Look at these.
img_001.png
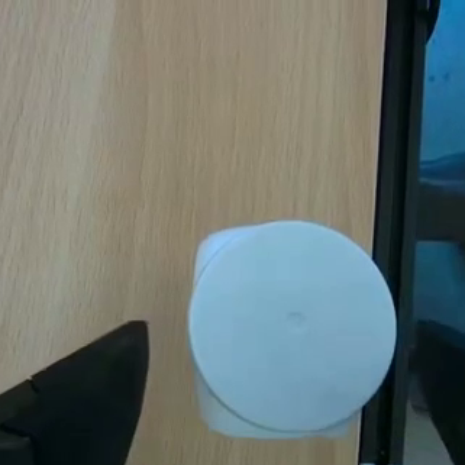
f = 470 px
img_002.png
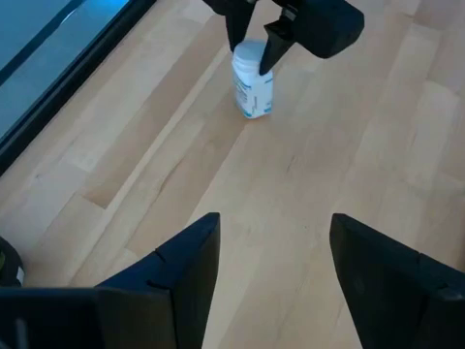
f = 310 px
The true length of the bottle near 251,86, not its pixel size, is 9.7 centimetres.
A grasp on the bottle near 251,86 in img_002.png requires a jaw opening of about 4.6 centimetres.
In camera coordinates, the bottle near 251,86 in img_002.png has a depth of 36.3 centimetres.
